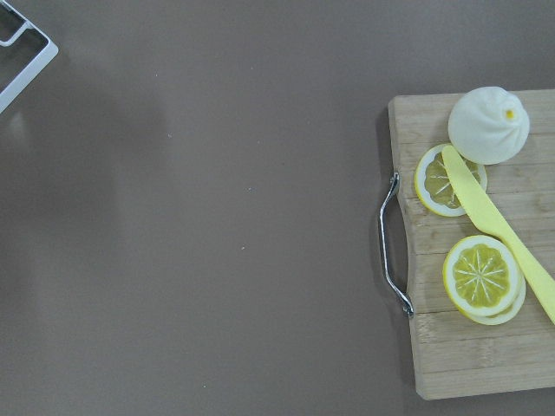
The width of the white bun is 5.8 cm.
